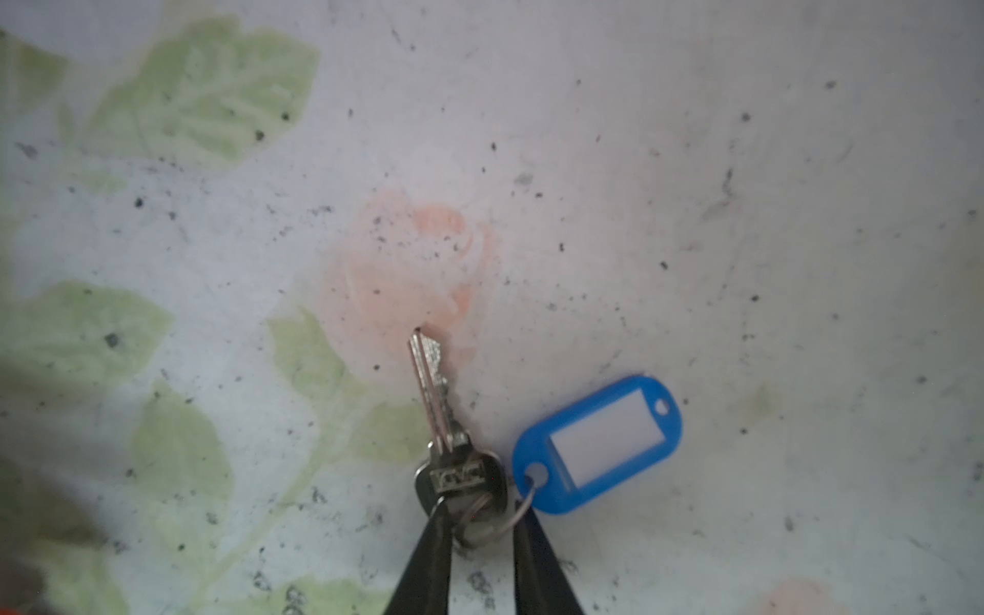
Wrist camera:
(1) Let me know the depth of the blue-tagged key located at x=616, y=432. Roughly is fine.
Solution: Depth: 0.10 meters.
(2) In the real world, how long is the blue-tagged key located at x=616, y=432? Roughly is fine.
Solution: Around 0.05 meters, longest side.
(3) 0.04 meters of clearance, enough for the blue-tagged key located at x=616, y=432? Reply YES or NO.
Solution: YES
